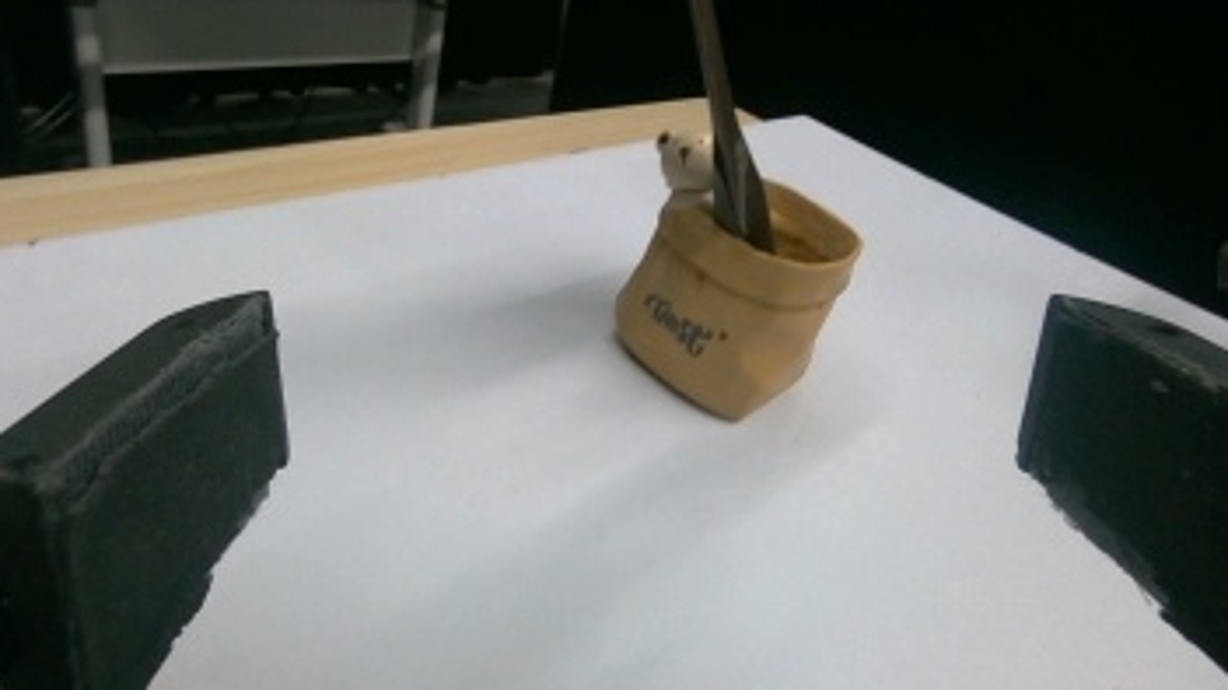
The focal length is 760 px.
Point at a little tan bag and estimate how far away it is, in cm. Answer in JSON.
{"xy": [722, 302], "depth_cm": 28.7}
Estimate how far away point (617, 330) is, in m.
0.335
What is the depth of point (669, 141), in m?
0.294
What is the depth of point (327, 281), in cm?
33.4
